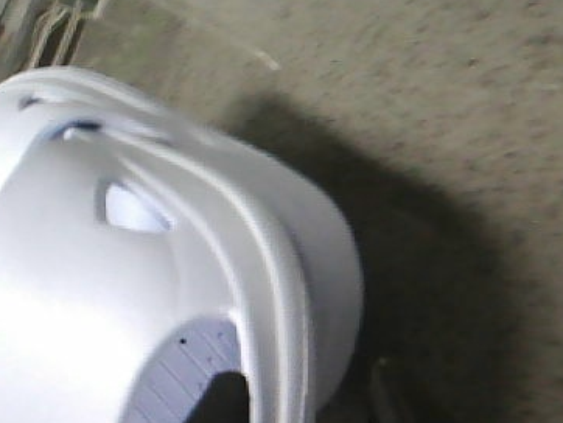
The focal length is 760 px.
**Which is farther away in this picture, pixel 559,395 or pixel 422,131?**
Pixel 422,131.

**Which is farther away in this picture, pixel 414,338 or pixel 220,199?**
Pixel 414,338.

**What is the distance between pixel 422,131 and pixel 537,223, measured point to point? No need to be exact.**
About 0.07 m.

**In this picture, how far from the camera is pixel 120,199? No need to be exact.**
About 0.21 m.

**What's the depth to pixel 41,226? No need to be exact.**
About 0.22 m.

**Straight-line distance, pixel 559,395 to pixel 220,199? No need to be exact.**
About 0.09 m.

